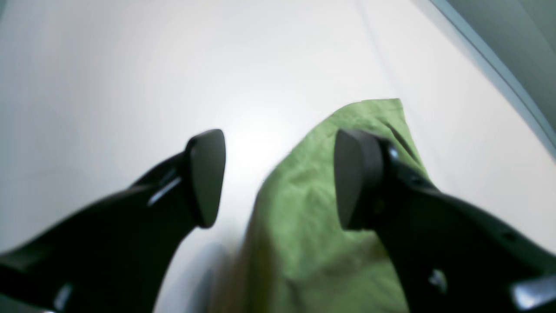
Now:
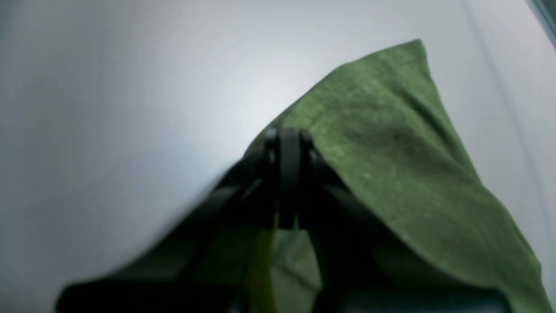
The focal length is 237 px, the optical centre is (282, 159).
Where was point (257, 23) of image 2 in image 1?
[223, 87]
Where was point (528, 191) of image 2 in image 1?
hidden
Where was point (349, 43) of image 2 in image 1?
[295, 98]
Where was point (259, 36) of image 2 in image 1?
[224, 97]
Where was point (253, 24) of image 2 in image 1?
[219, 89]
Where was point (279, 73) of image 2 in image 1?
[240, 124]
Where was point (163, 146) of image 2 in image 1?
hidden
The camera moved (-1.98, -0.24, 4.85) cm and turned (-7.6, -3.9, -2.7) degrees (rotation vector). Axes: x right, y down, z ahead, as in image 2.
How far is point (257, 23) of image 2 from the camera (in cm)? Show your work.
Match in image 1: (223, 87)
Lens distortion: small
Without the rotation = (223, 87) rotated by (7.6, 3.9, 2.7) degrees = (242, 50)
Shift in y = 50 - 23 = 27 px
Pixels from centre = 50 - 159 = -109 px
Depth = (focal length · move down - pixels from centre · move ahead) / shift = (237 · (-0.24) - (-109) · 4.85) / 27 = (-56.88 - (-528.65)) / 27 = 471.77 / 27 = 17.5 cm
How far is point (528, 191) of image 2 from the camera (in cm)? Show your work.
Match in image 1: hidden, so can't triangulate
Depth ≈ 22.8 cm
